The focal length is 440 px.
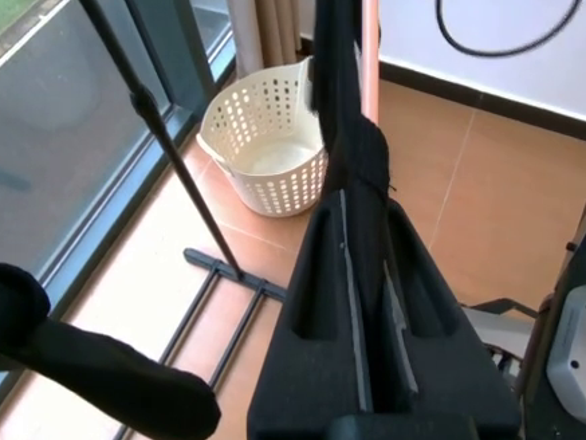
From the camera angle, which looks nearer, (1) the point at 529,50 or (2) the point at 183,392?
(2) the point at 183,392

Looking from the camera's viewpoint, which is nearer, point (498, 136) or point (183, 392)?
point (183, 392)

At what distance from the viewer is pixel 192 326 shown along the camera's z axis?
1.333 m

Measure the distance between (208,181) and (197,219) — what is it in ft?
0.497

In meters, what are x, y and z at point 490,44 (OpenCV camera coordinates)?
(0.664, -0.590, 1.416)

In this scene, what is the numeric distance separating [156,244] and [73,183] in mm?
317

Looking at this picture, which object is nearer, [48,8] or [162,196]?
[48,8]

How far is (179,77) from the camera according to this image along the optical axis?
1.501 meters

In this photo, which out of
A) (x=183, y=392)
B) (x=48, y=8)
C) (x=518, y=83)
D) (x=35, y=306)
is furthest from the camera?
(x=518, y=83)

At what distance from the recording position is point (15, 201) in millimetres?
1258

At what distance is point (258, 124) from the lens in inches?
59.45

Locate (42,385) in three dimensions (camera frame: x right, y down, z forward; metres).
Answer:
(-0.726, 0.483, 1.300)

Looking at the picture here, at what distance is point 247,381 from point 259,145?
2.592 ft

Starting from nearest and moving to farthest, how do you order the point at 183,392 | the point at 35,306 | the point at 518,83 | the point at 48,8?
1. the point at 35,306
2. the point at 183,392
3. the point at 48,8
4. the point at 518,83

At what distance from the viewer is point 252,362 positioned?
126.3 cm

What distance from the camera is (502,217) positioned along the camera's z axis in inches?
55.64

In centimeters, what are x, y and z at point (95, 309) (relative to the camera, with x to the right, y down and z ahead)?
(-61.1, 27.9, 139.3)

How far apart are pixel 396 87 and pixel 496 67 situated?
38.4 centimetres

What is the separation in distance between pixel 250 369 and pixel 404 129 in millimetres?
1009

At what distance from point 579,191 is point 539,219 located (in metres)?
0.195

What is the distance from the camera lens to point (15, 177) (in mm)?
1228

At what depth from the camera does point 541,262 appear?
132.9 cm

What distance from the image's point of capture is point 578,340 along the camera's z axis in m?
0.399
